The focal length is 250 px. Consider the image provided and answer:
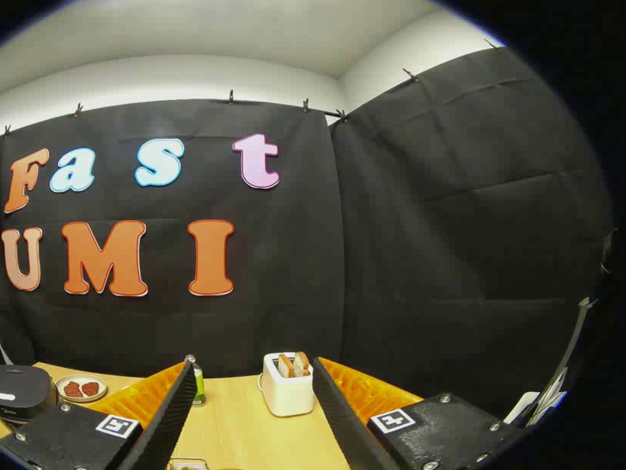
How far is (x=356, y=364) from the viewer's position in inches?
34.61

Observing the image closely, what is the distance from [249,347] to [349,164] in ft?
3.348

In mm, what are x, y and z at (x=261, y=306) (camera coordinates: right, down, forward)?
(-196, 318, 902)

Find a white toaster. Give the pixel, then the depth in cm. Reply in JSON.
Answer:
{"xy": [288, 387], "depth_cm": 49.8}

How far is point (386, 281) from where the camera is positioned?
0.873 metres

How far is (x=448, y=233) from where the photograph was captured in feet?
2.311

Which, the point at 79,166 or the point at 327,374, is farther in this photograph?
the point at 79,166

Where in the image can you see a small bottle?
(198, 376)

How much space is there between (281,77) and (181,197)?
158.0cm

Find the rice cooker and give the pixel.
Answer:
(14, 393)

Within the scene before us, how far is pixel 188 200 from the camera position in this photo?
0.824m

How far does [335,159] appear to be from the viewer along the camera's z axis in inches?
46.41

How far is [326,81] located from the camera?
6.233ft

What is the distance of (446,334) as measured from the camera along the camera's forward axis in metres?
0.629

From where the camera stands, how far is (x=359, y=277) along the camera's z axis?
983 mm

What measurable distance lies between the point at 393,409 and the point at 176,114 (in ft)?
4.005

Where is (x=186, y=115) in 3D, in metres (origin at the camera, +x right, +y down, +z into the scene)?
(-0.519, -0.634, 0.864)

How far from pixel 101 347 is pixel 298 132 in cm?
140.6

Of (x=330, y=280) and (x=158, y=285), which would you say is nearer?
(x=158, y=285)

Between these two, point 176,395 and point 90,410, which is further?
point 176,395
